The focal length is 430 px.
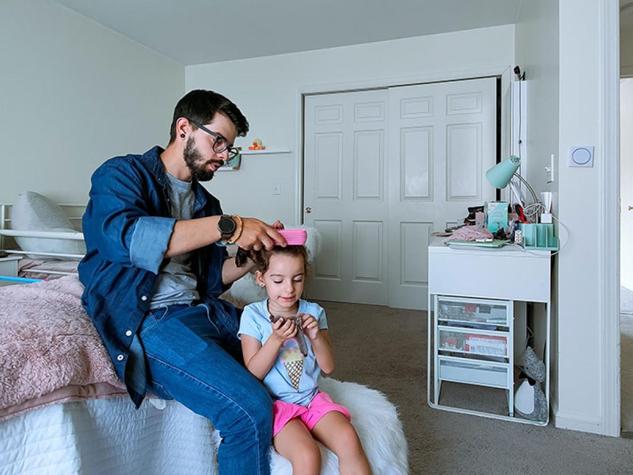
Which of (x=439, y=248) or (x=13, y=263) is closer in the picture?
(x=439, y=248)

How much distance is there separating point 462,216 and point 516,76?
1.19m

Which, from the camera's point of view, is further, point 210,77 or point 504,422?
point 210,77

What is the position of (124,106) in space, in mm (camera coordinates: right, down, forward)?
(-1710, -1165, 3827)

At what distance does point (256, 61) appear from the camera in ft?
14.5

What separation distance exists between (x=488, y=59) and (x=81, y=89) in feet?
11.0

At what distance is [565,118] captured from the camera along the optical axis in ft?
5.85

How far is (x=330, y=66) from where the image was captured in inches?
163

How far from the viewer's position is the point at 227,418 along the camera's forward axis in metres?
0.92

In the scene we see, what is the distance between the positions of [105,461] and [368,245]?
339 cm

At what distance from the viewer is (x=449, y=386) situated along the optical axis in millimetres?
2273

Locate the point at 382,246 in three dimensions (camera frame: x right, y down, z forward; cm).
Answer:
(62, 9, 408)

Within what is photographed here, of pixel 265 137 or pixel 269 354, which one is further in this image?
pixel 265 137

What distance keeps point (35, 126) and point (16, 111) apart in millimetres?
156

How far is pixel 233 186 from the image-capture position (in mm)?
4547

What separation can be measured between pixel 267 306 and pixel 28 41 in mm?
3058

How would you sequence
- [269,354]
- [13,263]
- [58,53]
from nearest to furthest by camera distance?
[269,354] < [13,263] < [58,53]

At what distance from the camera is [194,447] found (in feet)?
3.46

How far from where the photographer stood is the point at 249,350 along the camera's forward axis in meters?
1.05

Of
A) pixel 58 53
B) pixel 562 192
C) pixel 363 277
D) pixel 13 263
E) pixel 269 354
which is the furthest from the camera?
pixel 363 277

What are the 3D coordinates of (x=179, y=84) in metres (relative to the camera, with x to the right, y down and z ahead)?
(-1.46, -1.63, 4.58)

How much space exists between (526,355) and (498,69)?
8.56 feet

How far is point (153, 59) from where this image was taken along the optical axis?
4173 mm
